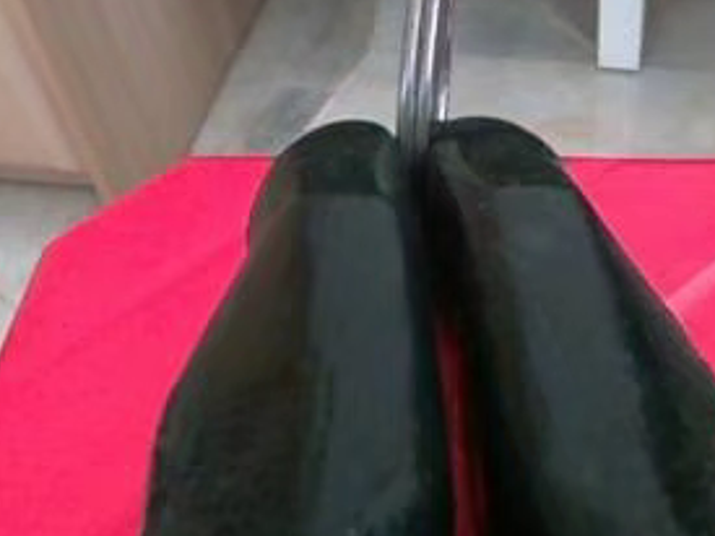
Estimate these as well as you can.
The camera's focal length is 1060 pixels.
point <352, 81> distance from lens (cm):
96.7
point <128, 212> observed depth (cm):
29.7
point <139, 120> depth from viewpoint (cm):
83.9
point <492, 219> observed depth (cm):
7.4
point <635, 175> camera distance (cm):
27.6
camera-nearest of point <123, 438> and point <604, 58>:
point <123, 438>
